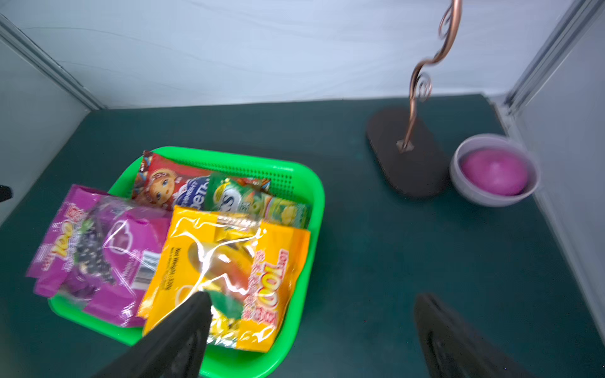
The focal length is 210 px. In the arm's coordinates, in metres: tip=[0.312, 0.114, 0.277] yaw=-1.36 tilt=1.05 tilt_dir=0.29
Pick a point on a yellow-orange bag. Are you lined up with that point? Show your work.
Yellow-orange bag: at (236, 257)
Spot straight below the gripper: (330, 327)
Offset right in the image ~ -0.105 m
Offset up in the image ~ 0.061 m
Image right, in the arm's axes = (cos(yaw), sin(yaw)) = (cos(-1.36), sin(-1.36)) = (0.209, -0.978)
Image up, in the arm's axes = (-sin(yaw), cos(yaw)) = (0.978, 0.209)
Move = offset right * image right + offset up * image up = -0.105 * (0.209, -0.978) + 0.061 * (0.978, 0.209) = (0.038, 0.115) m
Target = tip + move = (0.312, 0.114) + (0.038, 0.115) = (0.350, 0.229) m
Distance to move = sqrt(0.038**2 + 0.115**2) = 0.121 m
Lined up (within 0.02 m)? 0.121 >= 0.02, so no
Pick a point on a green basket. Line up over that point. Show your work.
Green basket: at (295, 181)
Spot straight below the gripper: (330, 327)
Offset right in the image ~ -0.047 m
Offset up in the image ~ 0.193 m
Image right, in the arm's axes = (cos(yaw), sin(yaw)) = (cos(-1.36), sin(-1.36)) = (0.209, -0.978)
Image up, in the arm's axes = (-sin(yaw), cos(yaw)) = (0.978, 0.209)
Move = offset right * image right + offset up * image up = -0.047 * (0.209, -0.978) + 0.193 * (0.978, 0.209) = (0.179, 0.086) m
Target = tip + move = (0.312, 0.114) + (0.179, 0.086) = (0.491, 0.200) m
Distance to move = sqrt(0.179**2 + 0.086**2) = 0.199 m
Lined up already (within 0.02 m)? 0.199 >= 0.02, so no
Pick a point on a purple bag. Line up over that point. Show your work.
Purple bag: at (97, 256)
Spot straight below the gripper: (330, 327)
Offset right in the image ~ -0.301 m
Offset up in the image ~ 0.069 m
Image right, in the arm's axes = (cos(yaw), sin(yaw)) = (cos(-1.36), sin(-1.36)) = (0.209, -0.978)
Image up, in the arm's axes = (-sin(yaw), cos(yaw)) = (0.978, 0.209)
Move = offset right * image right + offset up * image up = -0.301 * (0.209, -0.978) + 0.069 * (0.978, 0.209) = (0.005, 0.309) m
Target = tip + move = (0.312, 0.114) + (0.005, 0.309) = (0.317, 0.423) m
Distance to move = sqrt(0.005**2 + 0.309**2) = 0.309 m
Lined up already (within 0.02 m)? 0.309 >= 0.02, so no
